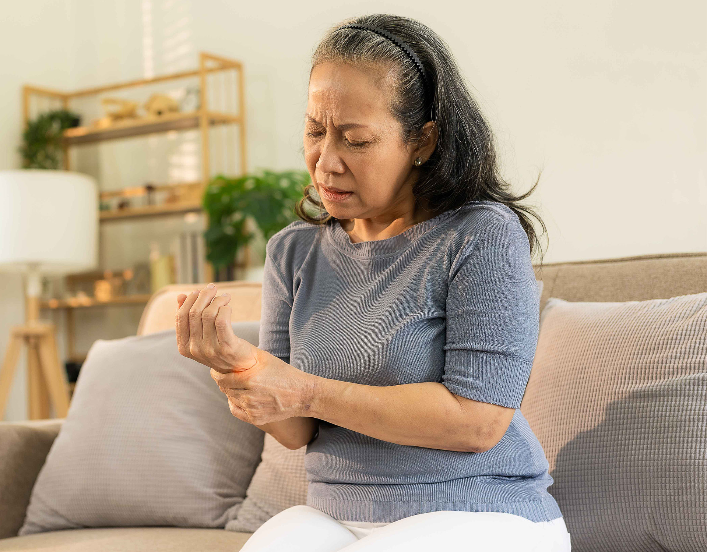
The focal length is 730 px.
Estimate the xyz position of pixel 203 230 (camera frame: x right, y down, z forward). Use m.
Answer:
(-0.79, -0.24, 3.84)

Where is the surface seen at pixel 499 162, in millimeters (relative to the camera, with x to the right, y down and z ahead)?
(244, -190, 1219)

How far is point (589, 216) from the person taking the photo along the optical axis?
2.68m

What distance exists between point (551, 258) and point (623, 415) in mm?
1611

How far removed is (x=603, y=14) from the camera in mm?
2656

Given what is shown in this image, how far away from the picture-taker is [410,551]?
0.84 meters

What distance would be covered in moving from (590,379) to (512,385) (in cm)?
36

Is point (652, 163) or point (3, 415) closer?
point (652, 163)

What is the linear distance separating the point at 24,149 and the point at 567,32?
3046mm

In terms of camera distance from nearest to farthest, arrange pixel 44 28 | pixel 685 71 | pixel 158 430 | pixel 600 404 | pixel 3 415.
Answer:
pixel 600 404
pixel 158 430
pixel 685 71
pixel 3 415
pixel 44 28

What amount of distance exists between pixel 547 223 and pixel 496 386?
1942 mm

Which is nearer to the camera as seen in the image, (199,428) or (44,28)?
(199,428)

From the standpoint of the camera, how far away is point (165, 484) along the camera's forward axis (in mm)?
1449

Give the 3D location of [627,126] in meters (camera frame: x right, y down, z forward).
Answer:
(0.98, -0.54, 2.61)

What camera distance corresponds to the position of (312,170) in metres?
1.07

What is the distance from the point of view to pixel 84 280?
4.32 m

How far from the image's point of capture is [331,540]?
96 cm

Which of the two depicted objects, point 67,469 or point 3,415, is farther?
point 3,415

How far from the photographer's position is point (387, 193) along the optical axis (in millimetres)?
1047

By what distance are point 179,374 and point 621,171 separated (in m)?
1.80

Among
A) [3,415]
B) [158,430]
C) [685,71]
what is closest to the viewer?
[158,430]

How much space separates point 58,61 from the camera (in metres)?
4.45

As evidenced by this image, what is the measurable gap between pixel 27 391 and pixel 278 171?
76.6 inches
